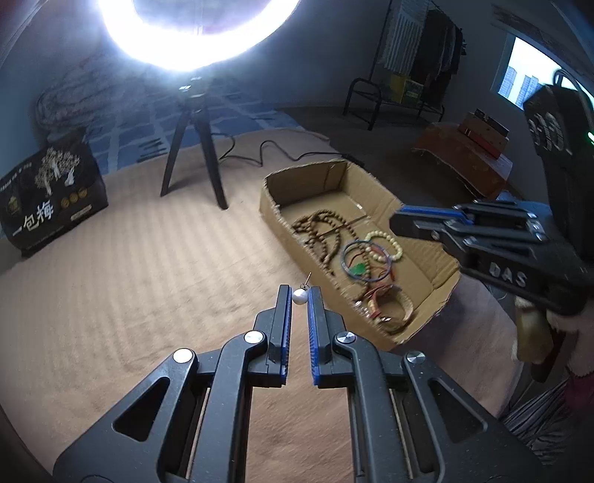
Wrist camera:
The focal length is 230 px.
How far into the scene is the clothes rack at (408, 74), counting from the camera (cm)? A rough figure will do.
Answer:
163 cm
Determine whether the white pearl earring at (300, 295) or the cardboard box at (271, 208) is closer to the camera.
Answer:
the white pearl earring
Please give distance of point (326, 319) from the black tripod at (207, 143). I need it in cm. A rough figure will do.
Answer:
30 cm
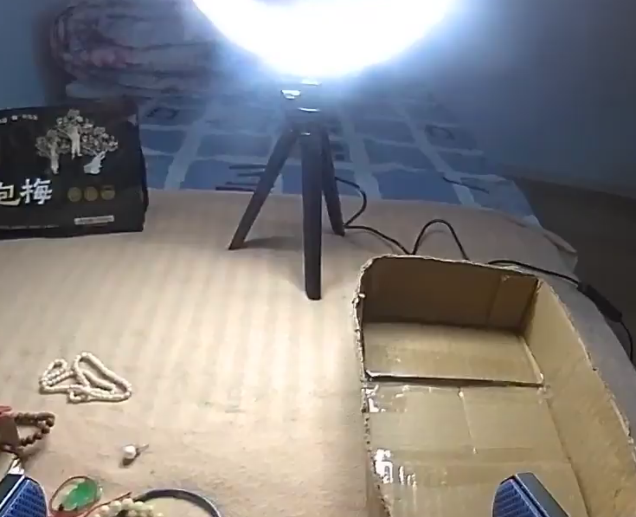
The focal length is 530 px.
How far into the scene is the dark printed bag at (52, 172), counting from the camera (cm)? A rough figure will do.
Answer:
55 cm
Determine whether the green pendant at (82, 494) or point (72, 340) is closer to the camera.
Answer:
the green pendant at (82, 494)
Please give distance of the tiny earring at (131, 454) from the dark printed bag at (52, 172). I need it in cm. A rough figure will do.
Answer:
37 cm
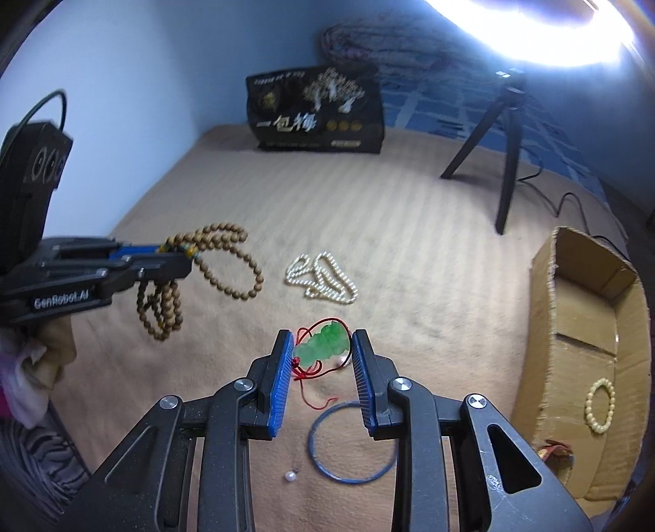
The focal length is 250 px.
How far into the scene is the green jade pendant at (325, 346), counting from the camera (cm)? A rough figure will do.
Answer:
12 cm
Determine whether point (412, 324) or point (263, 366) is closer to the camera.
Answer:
point (263, 366)
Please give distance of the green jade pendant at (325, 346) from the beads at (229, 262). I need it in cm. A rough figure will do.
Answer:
21 cm
